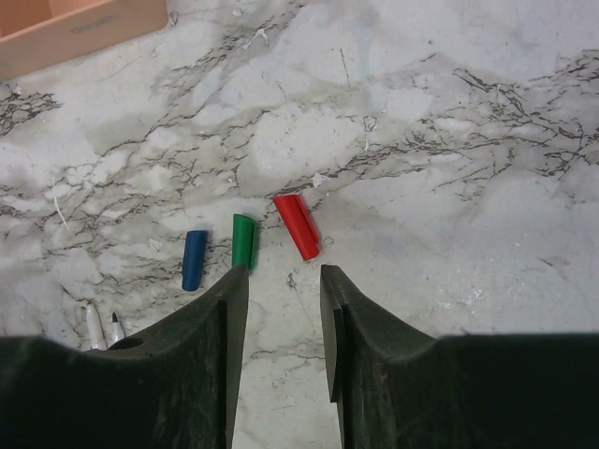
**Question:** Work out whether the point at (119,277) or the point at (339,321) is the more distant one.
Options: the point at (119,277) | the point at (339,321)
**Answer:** the point at (119,277)

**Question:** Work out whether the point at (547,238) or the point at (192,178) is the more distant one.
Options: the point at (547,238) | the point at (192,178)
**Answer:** the point at (192,178)

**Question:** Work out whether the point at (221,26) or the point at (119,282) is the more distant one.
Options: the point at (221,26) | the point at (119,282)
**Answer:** the point at (119,282)

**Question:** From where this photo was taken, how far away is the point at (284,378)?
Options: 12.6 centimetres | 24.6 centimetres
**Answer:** 24.6 centimetres

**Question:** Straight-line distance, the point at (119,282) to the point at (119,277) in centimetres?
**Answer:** 0.4 centimetres.

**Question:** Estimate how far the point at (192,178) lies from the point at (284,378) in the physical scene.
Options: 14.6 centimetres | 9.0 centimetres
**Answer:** 14.6 centimetres

